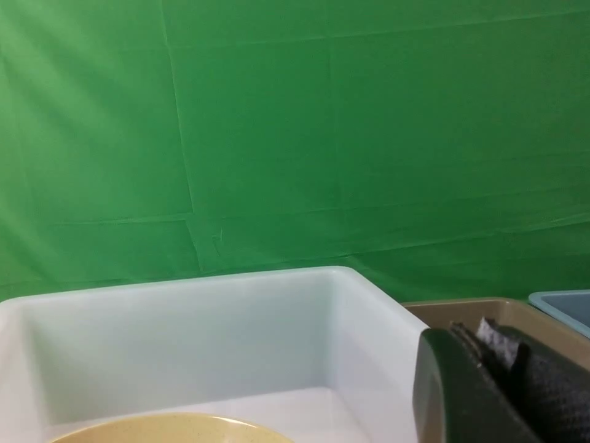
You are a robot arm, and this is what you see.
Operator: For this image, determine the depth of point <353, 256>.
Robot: The camera is 70.8 cm from point <353, 256>.
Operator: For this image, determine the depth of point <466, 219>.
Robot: The camera is 72.3 cm from point <466, 219>.
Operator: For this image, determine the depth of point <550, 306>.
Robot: The camera is 69.9 cm from point <550, 306>.
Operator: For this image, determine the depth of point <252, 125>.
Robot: The camera is 65.7 cm from point <252, 125>.
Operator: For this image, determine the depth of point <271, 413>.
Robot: The camera is 63.5 cm from point <271, 413>.
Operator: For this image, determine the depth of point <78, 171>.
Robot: The camera is 63.6 cm from point <78, 171>.
